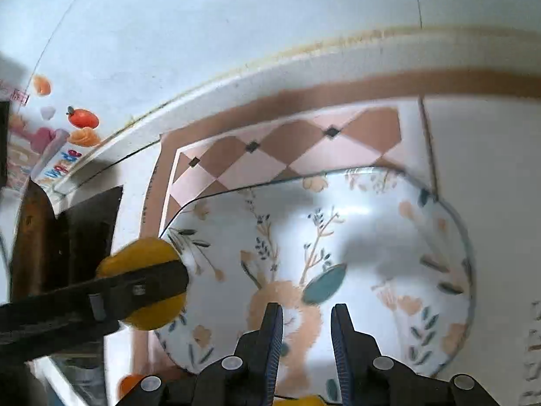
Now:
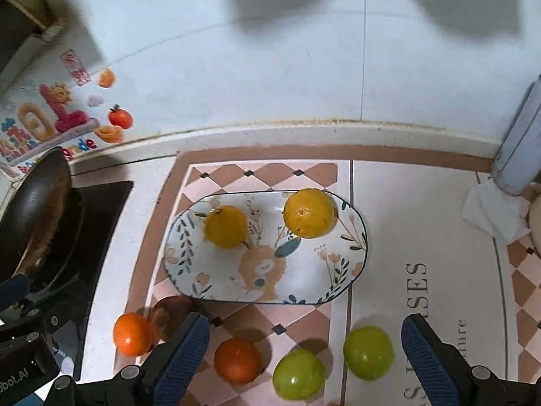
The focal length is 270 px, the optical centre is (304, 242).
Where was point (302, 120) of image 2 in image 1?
[321, 42]
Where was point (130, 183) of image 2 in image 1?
[120, 189]
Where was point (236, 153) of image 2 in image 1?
[232, 118]
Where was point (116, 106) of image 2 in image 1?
[70, 108]
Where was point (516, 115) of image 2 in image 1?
out of view
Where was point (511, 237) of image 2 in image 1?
out of view
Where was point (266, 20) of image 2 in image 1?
out of view
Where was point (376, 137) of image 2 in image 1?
[454, 55]
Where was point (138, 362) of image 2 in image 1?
out of view
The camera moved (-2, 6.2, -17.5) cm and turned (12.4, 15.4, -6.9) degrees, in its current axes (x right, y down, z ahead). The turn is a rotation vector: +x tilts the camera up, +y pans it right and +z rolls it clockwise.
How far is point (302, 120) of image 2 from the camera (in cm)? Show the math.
Match in image 1: (321, 42)
Lens distortion: too large to triangulate
Depth by eye ≈ 40.4 cm
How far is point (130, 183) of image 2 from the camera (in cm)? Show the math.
Match in image 1: (120, 189)
Lens distortion: too large to triangulate
Depth by eye ≈ 44.7 cm
